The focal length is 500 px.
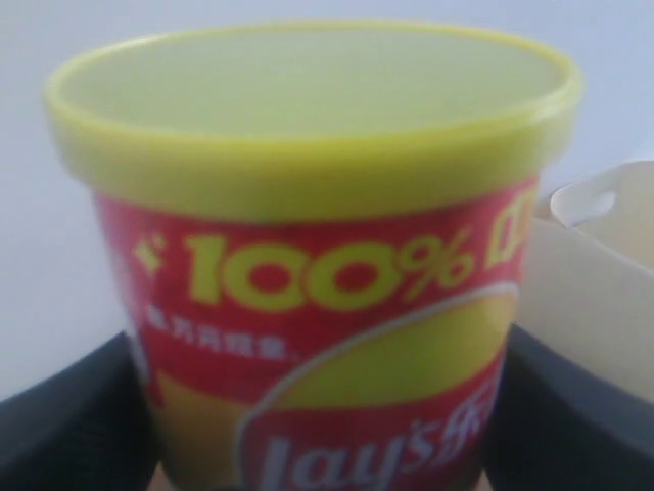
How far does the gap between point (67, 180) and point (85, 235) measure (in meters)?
0.036

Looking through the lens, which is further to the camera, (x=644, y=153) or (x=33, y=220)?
(x=644, y=153)

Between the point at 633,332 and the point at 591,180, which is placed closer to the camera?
the point at 633,332

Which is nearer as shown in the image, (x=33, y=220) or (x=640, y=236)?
(x=33, y=220)

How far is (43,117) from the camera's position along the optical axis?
0.852 feet

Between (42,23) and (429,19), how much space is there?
228 mm

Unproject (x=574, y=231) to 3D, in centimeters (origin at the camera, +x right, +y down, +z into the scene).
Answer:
(20.3, 0.7, 41.3)

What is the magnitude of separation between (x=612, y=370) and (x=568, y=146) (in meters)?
0.193

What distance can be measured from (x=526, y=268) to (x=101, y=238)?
350mm

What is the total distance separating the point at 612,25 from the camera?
41.4 cm

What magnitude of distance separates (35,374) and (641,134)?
0.558 metres

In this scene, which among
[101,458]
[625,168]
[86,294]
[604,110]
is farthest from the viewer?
[625,168]

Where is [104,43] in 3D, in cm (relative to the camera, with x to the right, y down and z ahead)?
(-11.0, -9.0, 25.4)

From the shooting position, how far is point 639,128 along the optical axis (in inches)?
19.48

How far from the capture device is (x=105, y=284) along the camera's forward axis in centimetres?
31.8

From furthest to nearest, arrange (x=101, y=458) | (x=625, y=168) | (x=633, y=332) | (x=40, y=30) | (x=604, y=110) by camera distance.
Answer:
(x=625, y=168), (x=604, y=110), (x=633, y=332), (x=40, y=30), (x=101, y=458)

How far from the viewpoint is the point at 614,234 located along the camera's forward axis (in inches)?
20.44

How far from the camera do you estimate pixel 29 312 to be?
0.303 m

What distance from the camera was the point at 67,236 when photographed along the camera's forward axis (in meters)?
0.293

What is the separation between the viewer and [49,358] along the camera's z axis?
1.060ft

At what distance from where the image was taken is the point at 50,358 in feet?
1.060

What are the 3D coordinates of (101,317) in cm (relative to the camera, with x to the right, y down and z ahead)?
(-14.4, 6.1, 32.6)
